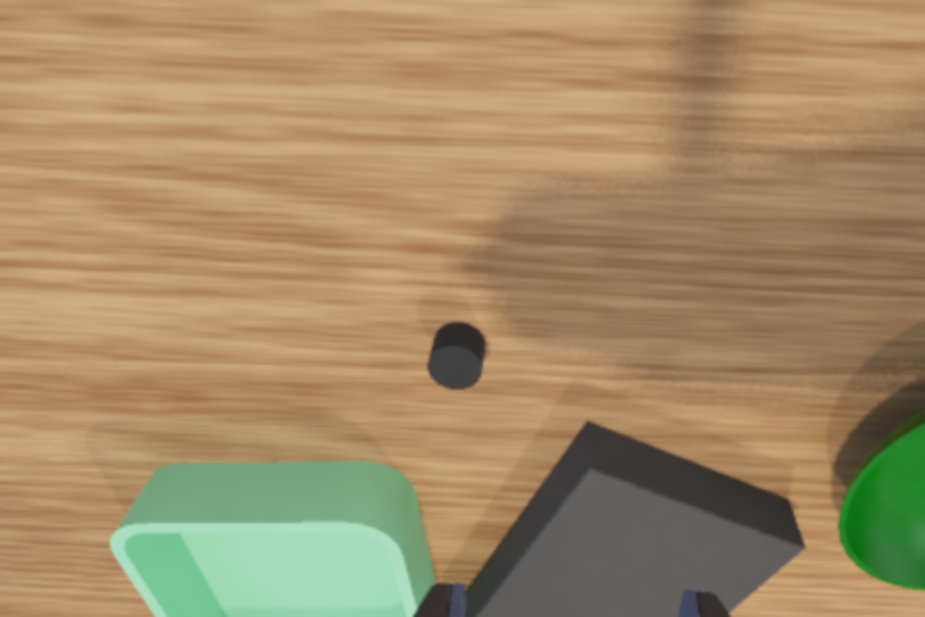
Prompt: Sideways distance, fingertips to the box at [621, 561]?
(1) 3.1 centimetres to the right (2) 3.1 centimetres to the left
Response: (1)

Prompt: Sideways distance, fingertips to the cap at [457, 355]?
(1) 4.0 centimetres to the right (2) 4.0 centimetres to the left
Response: (2)

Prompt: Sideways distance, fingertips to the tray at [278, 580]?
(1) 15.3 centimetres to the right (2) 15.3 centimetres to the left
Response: (2)

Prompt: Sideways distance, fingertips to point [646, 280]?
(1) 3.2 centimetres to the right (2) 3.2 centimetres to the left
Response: (1)

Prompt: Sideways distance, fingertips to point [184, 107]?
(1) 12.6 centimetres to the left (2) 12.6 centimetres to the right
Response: (1)

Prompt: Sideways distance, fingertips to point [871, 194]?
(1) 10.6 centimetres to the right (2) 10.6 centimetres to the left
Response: (1)

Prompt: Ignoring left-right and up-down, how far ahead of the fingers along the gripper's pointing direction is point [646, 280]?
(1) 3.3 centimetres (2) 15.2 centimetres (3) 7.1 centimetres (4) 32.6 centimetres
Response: (2)

